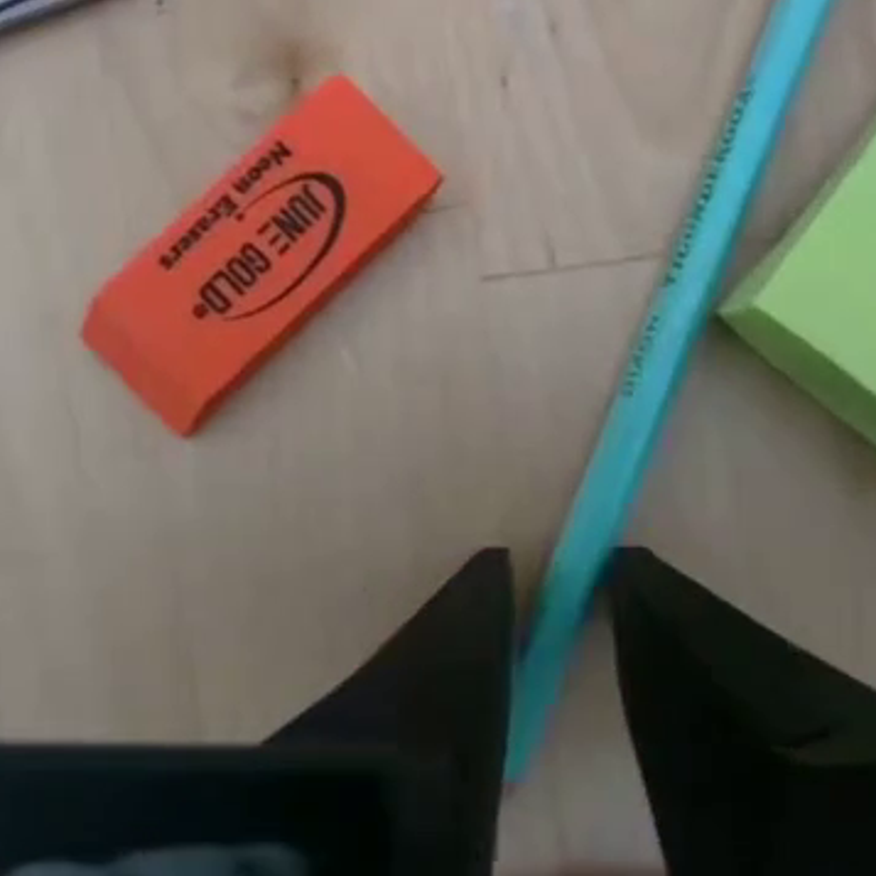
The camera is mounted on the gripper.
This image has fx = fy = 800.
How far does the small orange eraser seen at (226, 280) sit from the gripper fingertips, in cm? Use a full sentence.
The separation between the fingertips and the small orange eraser seen at (226, 280) measures 5.8 cm.

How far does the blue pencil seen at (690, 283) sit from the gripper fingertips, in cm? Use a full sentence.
The separation between the fingertips and the blue pencil seen at (690, 283) measures 4.3 cm.

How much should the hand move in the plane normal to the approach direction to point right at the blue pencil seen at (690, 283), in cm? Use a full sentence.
In the gripper's own frame, pointing the fingers straight at the blue pencil seen at (690, 283) calls for a shift of 1.7 cm right and 3.9 cm up.

